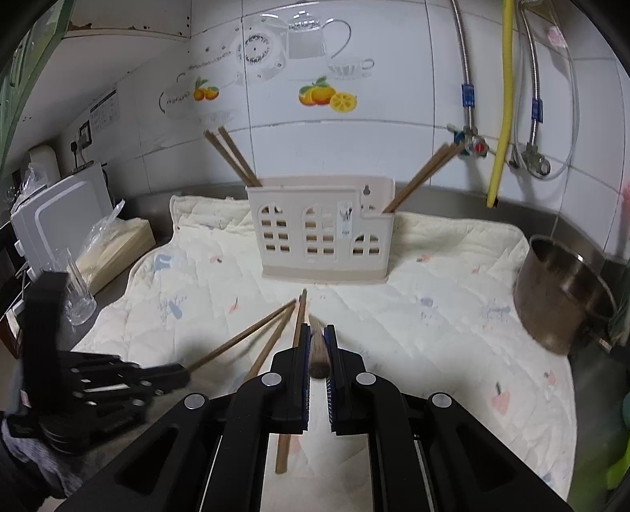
**Question:** Is the spot at [260, 227] less than 20 cm from the camera? Yes or no?
**Answer:** no

**Question:** Which has the larger distance to the camera, the spot at [476, 103] or the spot at [214, 128]? Tell me briefly.
**Answer:** Probably the spot at [214, 128].

**Question:** Estimate the real-world distance between the spot at [476, 103] and the spot at [260, 227]. Round it. Tell me briefly.
**Answer:** It comes to 42 cm.

**Question:** Along the viewing direction, how far away is the spot at [123, 210]? Round it. Tell me briefly.
**Answer:** 57 cm from the camera.

**Question:** Tell me if the spot at [430, 366] is beyond 14 cm from the camera. Yes or no?
**Answer:** yes

